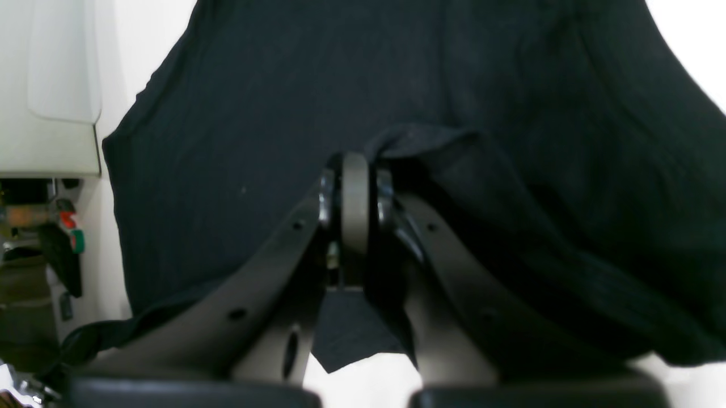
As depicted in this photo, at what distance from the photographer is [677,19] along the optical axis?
4.52 inches

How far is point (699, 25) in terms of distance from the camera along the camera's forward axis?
0.114 meters

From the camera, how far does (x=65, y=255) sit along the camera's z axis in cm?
71.3

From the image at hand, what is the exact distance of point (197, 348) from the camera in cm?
4.9

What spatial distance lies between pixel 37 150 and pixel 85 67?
15.5cm

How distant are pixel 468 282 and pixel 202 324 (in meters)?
0.051

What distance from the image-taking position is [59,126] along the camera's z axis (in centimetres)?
49.8

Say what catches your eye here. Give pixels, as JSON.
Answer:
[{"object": "T-shirt", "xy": [340, 84]}]

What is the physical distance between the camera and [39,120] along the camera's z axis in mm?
481

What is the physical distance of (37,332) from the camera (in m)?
0.946

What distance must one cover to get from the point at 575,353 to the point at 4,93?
28.29 inches

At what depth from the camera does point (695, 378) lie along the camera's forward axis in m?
0.113

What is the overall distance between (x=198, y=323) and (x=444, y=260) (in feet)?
0.167

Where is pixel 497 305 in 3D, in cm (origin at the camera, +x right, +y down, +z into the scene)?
(2.5, 1.9, 5.9)

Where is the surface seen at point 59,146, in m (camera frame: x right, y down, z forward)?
(-0.497, -0.095, 0.501)
